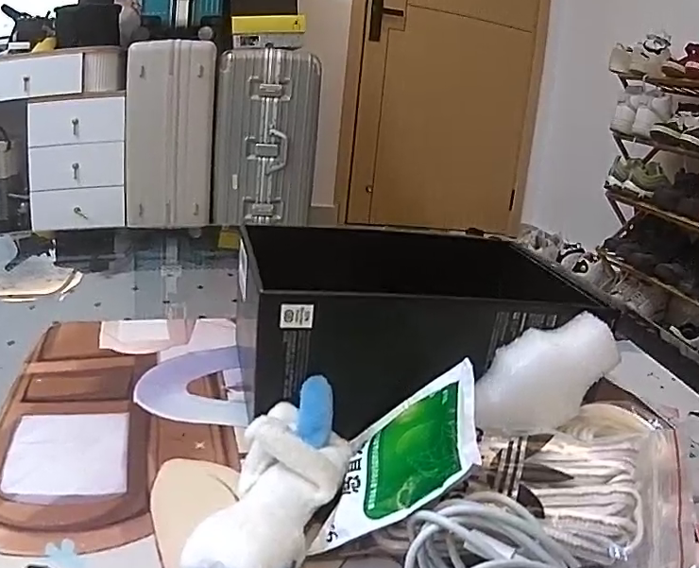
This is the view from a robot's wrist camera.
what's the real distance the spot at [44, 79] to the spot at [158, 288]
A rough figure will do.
1.6 metres
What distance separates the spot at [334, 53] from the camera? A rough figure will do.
2.4 metres
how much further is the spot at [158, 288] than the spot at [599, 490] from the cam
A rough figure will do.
0.3 metres
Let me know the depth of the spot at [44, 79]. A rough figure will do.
1.7 metres
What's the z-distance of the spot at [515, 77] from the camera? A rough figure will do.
2.6 metres
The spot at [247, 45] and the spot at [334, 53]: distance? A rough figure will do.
0.6 metres
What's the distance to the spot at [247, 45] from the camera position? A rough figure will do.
1.9 metres
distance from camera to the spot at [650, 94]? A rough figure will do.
1.7 metres
